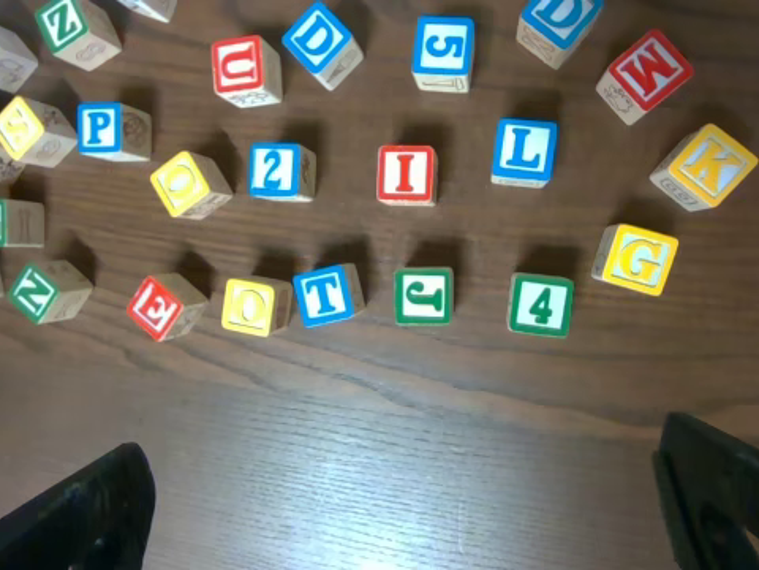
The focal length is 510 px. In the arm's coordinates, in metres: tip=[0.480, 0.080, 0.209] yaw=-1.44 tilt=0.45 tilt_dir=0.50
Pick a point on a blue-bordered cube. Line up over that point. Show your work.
Blue-bordered cube: at (446, 32)
Going straight down, the gripper lands at: (452, 338)
Error right in the picture ≈ -0.002 m
Error up in the picture ≈ 0.165 m
Picture right, in the arm's axes = (cos(yaw), sin(yaw)) = (cos(-1.44), sin(-1.44)) = (0.130, -0.991)
Picture up, in the arm's axes = (-sin(yaw), cos(yaw)) = (0.991, 0.130)
Move = error right * picture right + error up * picture up = -0.002 * (0.130, -0.991) + 0.165 * (0.991, 0.130) = (0.163, 0.023) m
Goal = tip + move = (0.480, 0.080) + (0.163, 0.023) = (0.643, 0.103) m
Distance to move = sqrt(0.163^2 + 0.023^2) = 0.165 m
Lined up before the move (within 0.02 m)? 0.165 >= 0.02, so no
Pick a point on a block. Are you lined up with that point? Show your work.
Block: at (647, 73)
Going straight down, the gripper lands at: (452, 338)
Error right in the picture ≈ 0.098 m
Error up in the picture ≈ 0.137 m
Picture right, in the arm's axes = (cos(yaw), sin(yaw)) = (cos(-1.44), sin(-1.44)) = (0.130, -0.991)
Picture up, in the arm's axes = (-sin(yaw), cos(yaw)) = (0.991, 0.130)
Move = error right * picture right + error up * picture up = 0.098 * (0.130, -0.991) + 0.137 * (0.991, 0.130) = (0.149, -0.079) m
Goal = tip + move = (0.480, 0.080) + (0.149, -0.079) = (0.629, 0.001) m
Distance to move = sqrt(0.149^2 + (-0.079)^2) = 0.169 m
Lined up (within 0.02 m)? 0.169 >= 0.02, so no
